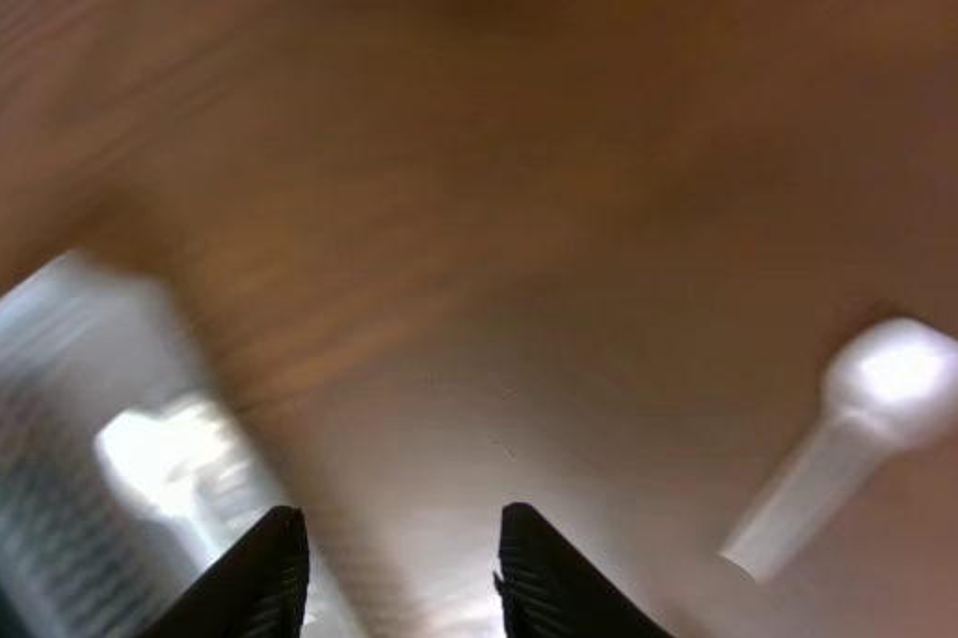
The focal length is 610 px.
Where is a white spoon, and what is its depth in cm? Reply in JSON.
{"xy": [904, 380], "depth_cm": 33.7}
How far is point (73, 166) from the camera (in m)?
0.402
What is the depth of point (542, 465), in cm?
37.0
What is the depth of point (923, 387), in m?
0.336
